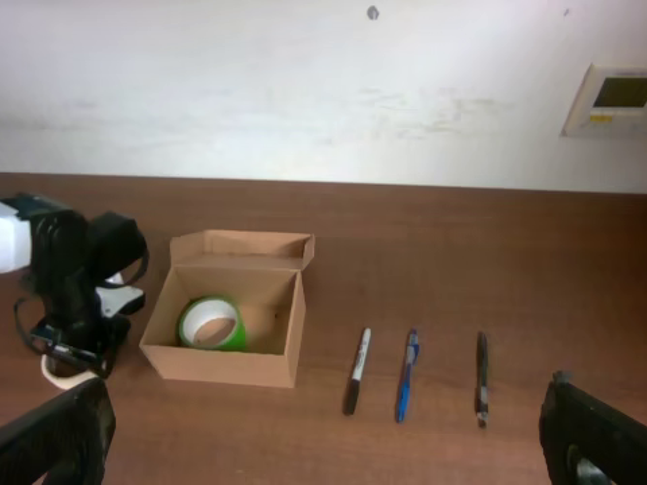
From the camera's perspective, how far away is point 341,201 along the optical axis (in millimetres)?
867

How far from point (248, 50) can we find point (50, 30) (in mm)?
326

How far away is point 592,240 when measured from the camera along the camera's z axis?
77.7 centimetres

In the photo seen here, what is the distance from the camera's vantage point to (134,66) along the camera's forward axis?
74.8cm

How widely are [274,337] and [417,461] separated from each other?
0.26m

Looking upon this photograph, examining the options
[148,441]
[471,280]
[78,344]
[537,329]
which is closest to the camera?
[78,344]

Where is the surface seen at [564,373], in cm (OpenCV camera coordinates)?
(34.1, 18.6, 61.3)

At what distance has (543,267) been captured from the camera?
2.433ft

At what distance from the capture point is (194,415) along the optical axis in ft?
1.96

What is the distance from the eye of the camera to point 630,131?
748 millimetres

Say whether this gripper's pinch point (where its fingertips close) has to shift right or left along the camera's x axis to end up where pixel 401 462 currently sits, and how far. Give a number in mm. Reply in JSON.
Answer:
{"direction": "right", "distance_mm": 96}

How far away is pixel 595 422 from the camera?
0.08 metres

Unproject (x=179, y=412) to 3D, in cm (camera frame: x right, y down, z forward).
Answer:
(-19.6, 23.4, 60.0)

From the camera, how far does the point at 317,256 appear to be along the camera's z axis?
776 millimetres

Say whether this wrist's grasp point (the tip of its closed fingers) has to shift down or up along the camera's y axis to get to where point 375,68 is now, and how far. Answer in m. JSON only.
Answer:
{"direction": "up", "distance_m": 0.320}

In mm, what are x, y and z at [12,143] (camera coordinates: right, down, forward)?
(-643, -205, 904)

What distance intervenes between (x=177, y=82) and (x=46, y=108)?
28.1 centimetres

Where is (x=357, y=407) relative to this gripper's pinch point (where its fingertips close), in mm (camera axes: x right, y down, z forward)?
(46, 190, 499)

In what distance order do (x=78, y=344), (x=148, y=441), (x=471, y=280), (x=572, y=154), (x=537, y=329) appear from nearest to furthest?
(x=78, y=344)
(x=148, y=441)
(x=537, y=329)
(x=471, y=280)
(x=572, y=154)

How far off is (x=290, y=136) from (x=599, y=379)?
638 millimetres

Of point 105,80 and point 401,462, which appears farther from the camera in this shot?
point 105,80

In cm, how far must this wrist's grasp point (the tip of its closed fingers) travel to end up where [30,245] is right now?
43.9

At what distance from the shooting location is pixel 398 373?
0.62m

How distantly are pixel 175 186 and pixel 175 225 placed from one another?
0.388ft

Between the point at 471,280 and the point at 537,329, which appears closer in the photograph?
the point at 537,329

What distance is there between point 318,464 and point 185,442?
0.18 meters
